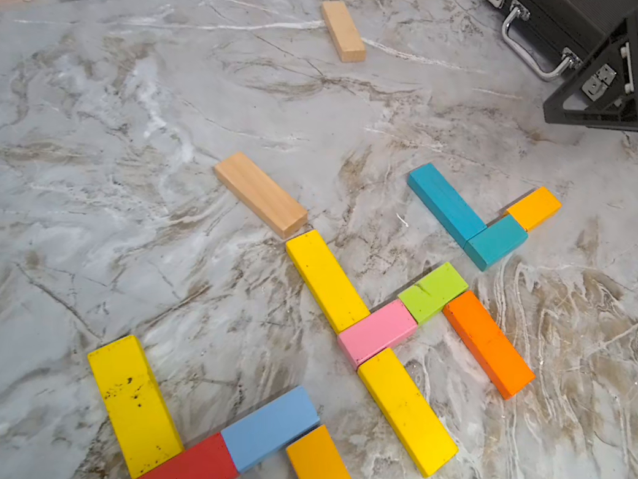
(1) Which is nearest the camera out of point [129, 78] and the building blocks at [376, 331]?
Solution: building blocks at [376, 331]
